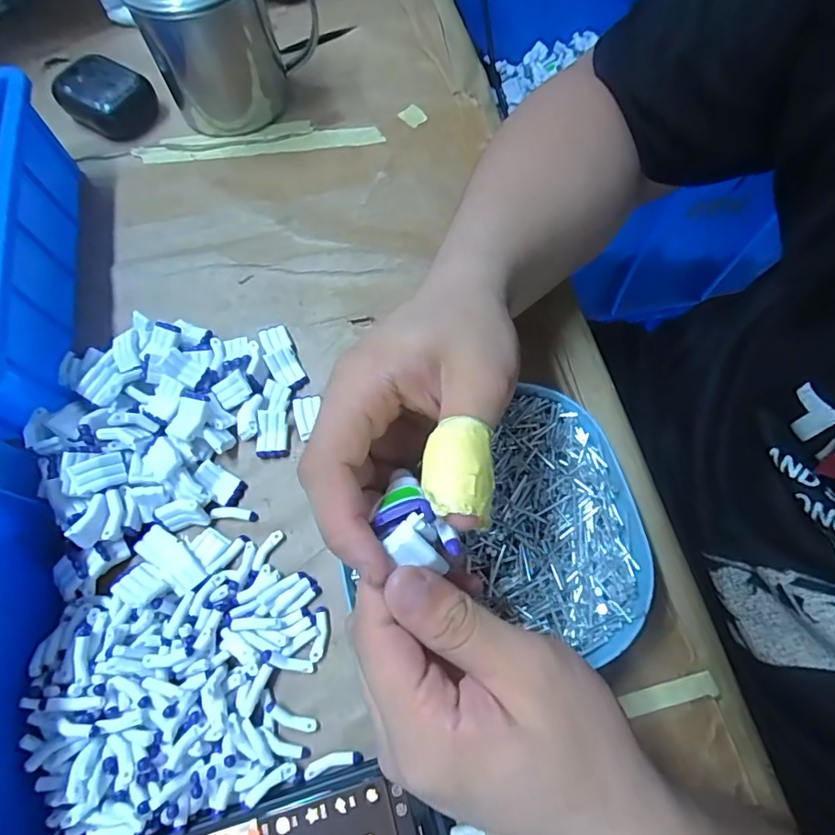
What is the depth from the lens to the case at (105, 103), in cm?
40.5
